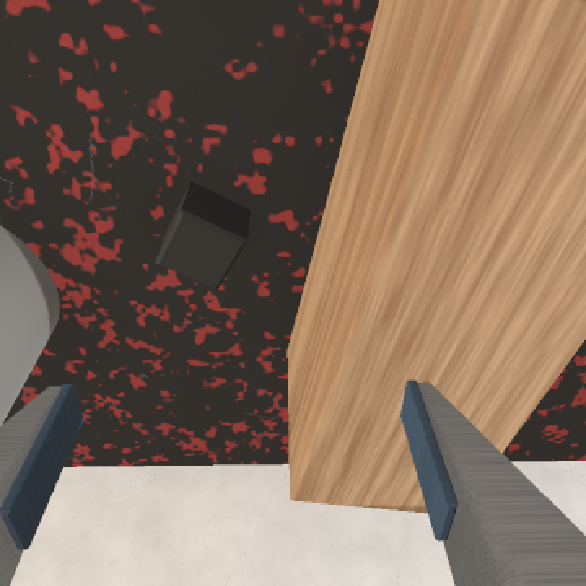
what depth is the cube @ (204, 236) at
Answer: The distance between the lens and the cube @ (204, 236) is 15.6 cm.
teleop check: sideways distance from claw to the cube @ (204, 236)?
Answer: The sideways correction needed to align the end effector with the cube @ (204, 236) is 1.5 cm left.
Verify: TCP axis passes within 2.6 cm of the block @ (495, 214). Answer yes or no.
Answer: No
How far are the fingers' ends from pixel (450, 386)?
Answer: The gap from the gripper tips to pixel (450, 386) is around 5.6 cm.
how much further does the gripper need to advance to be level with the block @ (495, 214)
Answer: Ignoring sideways offset, the block @ (495, 214) is ahead of the fingertips along the gripper's pointing direction by 1.5 cm.
